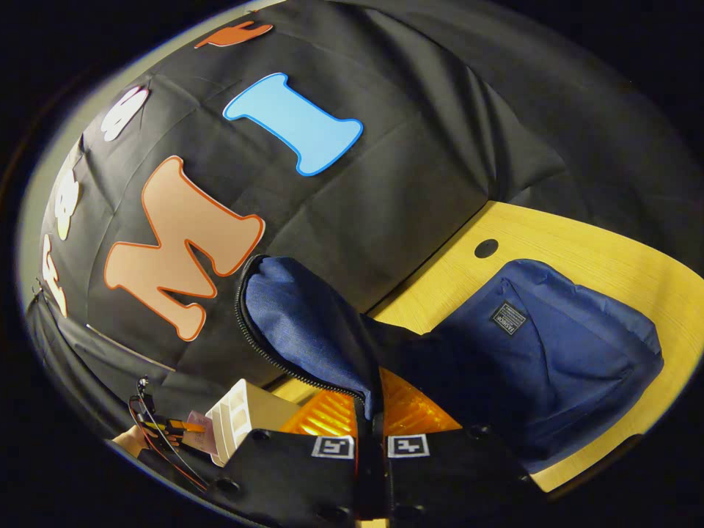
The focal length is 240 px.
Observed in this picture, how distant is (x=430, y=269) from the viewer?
0.52m

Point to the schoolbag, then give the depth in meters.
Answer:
(547, 352), 0.185 meters

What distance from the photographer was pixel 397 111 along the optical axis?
39.3 centimetres

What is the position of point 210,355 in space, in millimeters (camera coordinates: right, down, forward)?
(-368, 259, 481)

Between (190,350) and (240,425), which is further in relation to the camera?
(190,350)

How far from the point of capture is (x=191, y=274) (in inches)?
15.65

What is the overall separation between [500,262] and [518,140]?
380 millimetres

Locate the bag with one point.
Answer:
[312,323]

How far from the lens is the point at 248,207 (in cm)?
40.5

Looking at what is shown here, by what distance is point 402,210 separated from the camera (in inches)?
18.49

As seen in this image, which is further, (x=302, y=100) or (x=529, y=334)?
(x=302, y=100)

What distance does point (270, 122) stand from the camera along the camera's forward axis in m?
0.37

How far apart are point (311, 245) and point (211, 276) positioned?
21.9 cm

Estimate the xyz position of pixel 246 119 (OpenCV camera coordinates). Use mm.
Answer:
(-221, -332, 358)

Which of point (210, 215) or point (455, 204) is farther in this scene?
point (455, 204)

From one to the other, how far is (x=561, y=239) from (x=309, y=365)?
1.488ft

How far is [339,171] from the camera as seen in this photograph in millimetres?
420

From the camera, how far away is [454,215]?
0.51 meters

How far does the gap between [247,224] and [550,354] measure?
20.84 inches

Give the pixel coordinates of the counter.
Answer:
[606, 257]
